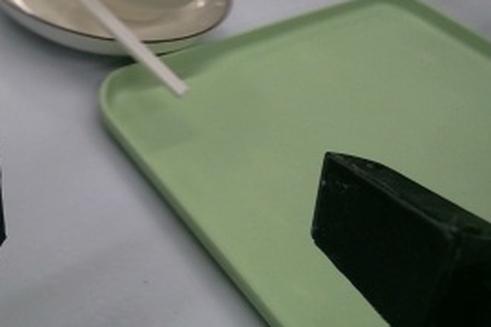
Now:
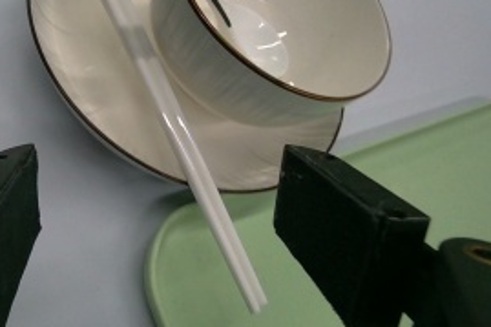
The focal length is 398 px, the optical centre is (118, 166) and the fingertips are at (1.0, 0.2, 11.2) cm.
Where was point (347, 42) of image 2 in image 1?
out of view
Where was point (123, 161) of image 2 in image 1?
[71, 61]
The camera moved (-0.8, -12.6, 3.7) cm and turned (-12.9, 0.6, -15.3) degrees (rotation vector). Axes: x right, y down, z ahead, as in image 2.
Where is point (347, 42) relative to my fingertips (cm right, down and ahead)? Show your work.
Match in image 1: out of view, so can't triangulate
Depth: about 20.1 cm
Right of the camera = (x - centre x) * depth / focal length = (347 - 118) * 20.1 / 398 = 11.6 cm
Down from the camera = (y - centre y) * depth / focal length = (42 - 166) * 20.1 / 398 = -6.3 cm
From the fingertips = (right, down, depth) - fingertips = (11.6, -6.3, 20.1) - (1.0, 0.2, 11.2) = (10.6, -6.5, 8.9) cm
Between the fingers? no
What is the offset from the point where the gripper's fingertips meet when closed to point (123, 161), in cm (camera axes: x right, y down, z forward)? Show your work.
Match in image 1: (71, 61)
Lens distortion: small
Corrected for the turn = (71, 61) rotated by (12.9, -0.6, 15.3) degrees = (107, -52)
Disparity in y = -52 - 161 = -213 px
Pixels from centre = -52 - 166 = -218 px
Depth = (focal length * move down - pixels from centre * move ahead) / disparity = (398 * (-12.6) - (-218) * 3.7) / (-213) = (-5014.8 - (-806.6)) / (-213) = -4208.2 / (-213) = 19.8 cm
Right of the camera = (x - centre x) * depth / focal length = (123 - 118) * 19.8 / 398 = 0.2 cm
Down from the camera = (y - centre y) * depth / focal length = (161 - 166) * 19.8 / 398 = -0.2 cm
From the fingertips = (right, down, depth) - fingertips = (0.2, -0.2, 19.8) - (1.0, 0.2, 11.2) = (-0.8, -0.4, 8.6) cm
Between the fingers? no
